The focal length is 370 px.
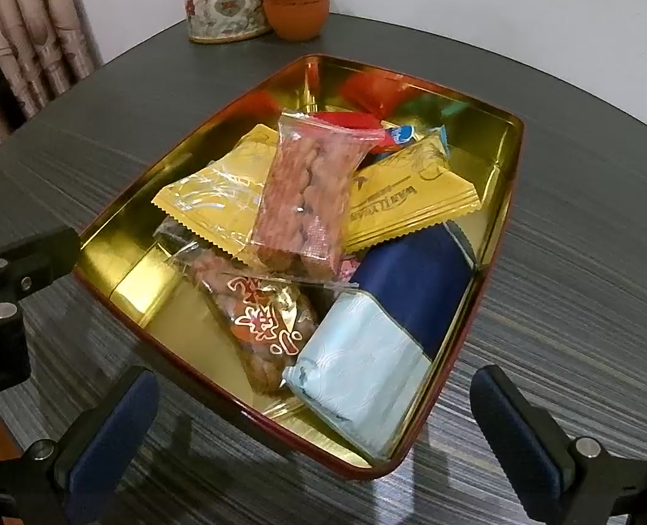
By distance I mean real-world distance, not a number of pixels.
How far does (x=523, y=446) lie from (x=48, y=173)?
1.237 feet

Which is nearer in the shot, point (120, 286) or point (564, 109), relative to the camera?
point (120, 286)

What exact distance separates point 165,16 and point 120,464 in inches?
31.88

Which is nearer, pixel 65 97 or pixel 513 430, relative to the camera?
pixel 513 430

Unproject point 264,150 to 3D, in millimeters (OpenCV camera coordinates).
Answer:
(-31, -59, 189)

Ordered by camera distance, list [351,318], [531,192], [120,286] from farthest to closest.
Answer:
[531,192]
[120,286]
[351,318]

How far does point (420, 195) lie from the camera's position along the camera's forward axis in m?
0.153

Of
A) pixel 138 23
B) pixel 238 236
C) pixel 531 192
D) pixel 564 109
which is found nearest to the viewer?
pixel 238 236

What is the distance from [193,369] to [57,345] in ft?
0.400

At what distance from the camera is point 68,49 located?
0.686 meters

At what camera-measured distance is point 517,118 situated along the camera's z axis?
20.9cm

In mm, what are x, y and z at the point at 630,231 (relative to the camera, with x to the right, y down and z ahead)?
(248, -24, 224)

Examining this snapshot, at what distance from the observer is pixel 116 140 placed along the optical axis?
0.286 meters

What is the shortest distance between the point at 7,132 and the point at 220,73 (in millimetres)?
761

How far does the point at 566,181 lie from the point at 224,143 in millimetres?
264

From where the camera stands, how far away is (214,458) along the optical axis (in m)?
0.146

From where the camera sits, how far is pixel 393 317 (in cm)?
14.6

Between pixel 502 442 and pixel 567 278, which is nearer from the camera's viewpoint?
pixel 502 442

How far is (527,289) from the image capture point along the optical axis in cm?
19.7

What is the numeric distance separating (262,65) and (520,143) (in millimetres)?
282

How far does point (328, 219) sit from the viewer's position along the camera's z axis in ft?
0.491

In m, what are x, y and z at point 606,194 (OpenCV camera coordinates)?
(0.242, -0.057, 0.247)

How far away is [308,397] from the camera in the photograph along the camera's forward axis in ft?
0.415
